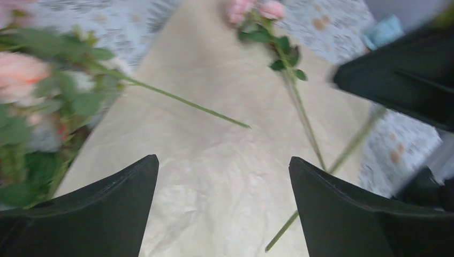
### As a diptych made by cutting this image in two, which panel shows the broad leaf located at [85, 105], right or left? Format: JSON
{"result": "left"}

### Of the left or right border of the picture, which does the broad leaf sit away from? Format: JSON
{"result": "right"}

